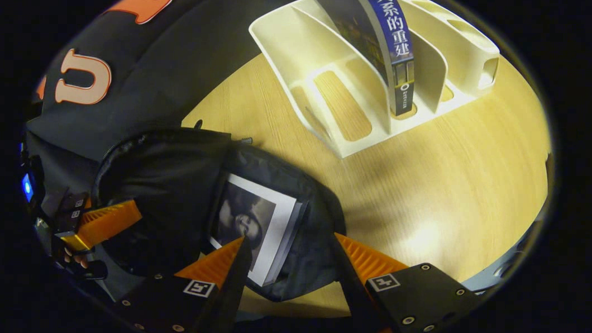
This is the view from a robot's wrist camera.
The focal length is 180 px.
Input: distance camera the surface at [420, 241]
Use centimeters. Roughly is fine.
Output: 17 cm
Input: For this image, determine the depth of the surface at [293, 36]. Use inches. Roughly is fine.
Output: 9 in
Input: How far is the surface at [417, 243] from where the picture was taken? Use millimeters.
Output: 166 mm
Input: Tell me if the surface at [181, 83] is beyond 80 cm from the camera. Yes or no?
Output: No
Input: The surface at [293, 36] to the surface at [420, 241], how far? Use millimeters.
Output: 396 mm
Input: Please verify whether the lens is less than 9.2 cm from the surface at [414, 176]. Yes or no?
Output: No
